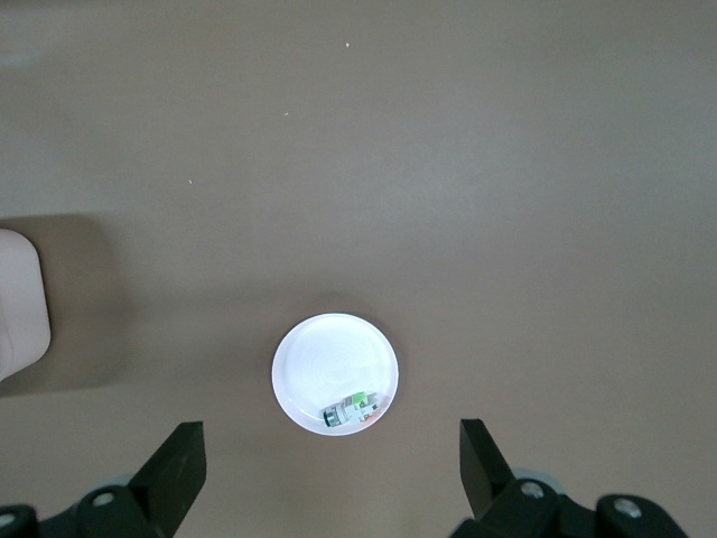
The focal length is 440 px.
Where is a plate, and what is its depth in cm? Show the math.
Location: (334, 355)
Opposite edges: (272, 374), (398, 374)
Apparent span = 398 - 272 = 126 px
Real span ≈ 18.4 cm
Distance = focal length * real span / apparent span = 440 * 18.4 / 126 = 64.3 cm
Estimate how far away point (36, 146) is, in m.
0.608
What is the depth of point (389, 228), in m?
0.629
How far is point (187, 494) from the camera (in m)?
0.135
